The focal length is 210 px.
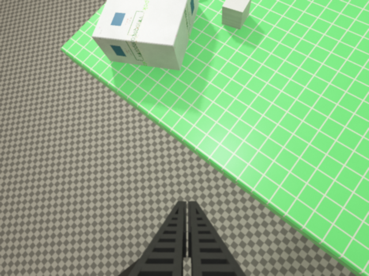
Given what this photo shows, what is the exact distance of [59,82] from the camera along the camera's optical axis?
1.192m

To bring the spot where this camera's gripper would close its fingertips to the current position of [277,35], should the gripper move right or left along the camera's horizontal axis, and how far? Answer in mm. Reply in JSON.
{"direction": "right", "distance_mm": 105}

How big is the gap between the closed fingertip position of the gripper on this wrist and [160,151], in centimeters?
87.9

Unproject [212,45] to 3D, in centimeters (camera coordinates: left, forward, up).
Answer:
(-3.3, 24.4, 11.0)

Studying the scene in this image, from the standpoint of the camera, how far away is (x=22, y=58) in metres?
1.285

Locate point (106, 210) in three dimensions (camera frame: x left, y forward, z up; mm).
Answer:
(362, 947, -333)

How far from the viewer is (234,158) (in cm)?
20.3

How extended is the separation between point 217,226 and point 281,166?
75.2cm

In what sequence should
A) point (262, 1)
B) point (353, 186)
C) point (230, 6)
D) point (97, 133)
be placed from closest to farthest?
point (353, 186) → point (230, 6) → point (262, 1) → point (97, 133)

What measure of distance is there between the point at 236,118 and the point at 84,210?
97.6cm

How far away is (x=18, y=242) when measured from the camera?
0.963m

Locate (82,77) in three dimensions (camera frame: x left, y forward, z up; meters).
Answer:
(0.587, 1.179, 0.349)

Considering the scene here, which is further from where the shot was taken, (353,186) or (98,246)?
(98,246)

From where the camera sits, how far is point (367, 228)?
0.171 metres

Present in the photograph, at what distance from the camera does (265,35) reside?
0.779ft

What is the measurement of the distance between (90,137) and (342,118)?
3.529 ft

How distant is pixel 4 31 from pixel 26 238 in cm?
134.0

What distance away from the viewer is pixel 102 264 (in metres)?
0.884

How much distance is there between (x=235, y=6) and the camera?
225mm

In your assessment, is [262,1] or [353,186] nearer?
[353,186]

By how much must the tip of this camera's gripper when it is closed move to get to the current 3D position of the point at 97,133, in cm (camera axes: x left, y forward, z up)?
(45.3, 94.6, 6.5)

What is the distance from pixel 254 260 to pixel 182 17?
894mm

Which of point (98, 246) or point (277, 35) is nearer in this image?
point (277, 35)

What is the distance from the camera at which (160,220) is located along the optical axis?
900mm

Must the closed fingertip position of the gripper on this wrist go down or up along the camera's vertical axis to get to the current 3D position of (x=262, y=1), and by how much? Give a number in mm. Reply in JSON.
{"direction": "up", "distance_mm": 209}

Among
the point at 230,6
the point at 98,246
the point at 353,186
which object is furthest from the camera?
the point at 98,246
